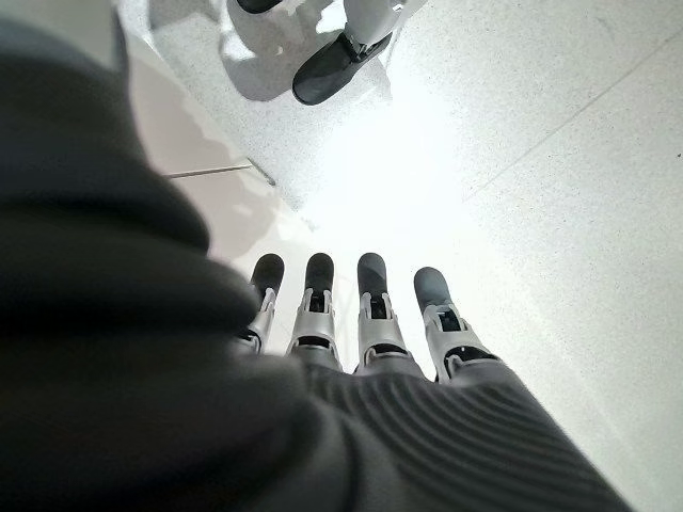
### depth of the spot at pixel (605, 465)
Seen from the camera, the spot at pixel (605, 465) lies at a depth of 29.9 inches.

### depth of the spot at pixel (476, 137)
Seen from the camera, the spot at pixel (476, 137) lies at a depth of 21.9 inches.

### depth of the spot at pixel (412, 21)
Seen from the camera, the spot at pixel (412, 21) lies at a depth of 19.7 inches.

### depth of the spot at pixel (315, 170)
Seen from the camera, the spot at pixel (315, 170) lies at a depth of 22.2 inches.

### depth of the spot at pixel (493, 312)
Seen from the camera, the spot at pixel (493, 312) lies at a depth of 25.8 inches.

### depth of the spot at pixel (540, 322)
Seen from the camera, the spot at pixel (540, 322) lies at a depth of 26.2 inches.

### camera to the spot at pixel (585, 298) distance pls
The distance from the camera to the spot at pixel (585, 298) is 25.6 inches.

